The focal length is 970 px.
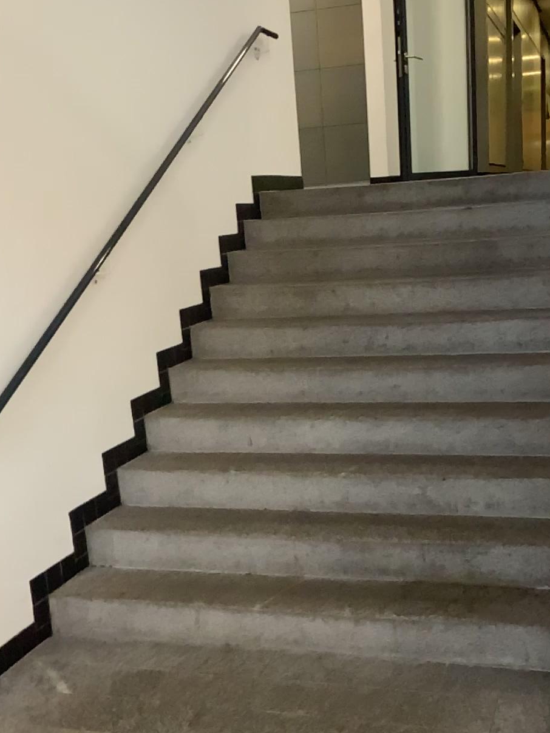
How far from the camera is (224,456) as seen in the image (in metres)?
4.16

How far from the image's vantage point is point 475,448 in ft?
12.6

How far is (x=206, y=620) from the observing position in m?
3.48

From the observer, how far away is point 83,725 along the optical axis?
2946 millimetres

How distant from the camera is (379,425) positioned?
161 inches

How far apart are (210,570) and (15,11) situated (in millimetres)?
2127

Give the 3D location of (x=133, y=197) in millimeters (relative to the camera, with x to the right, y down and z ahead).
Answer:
(-627, -750, 4431)

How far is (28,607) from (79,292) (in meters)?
1.23

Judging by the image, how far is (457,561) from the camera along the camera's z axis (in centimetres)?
341

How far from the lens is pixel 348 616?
3373mm

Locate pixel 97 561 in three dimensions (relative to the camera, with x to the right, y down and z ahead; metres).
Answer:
(-0.69, 0.76, 3.79)

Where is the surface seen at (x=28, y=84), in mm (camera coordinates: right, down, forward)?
(-885, -1018, 3637)

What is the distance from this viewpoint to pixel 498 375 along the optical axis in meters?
4.21

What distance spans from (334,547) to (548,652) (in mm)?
902

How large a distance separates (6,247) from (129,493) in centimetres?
120

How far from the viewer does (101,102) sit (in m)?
4.18
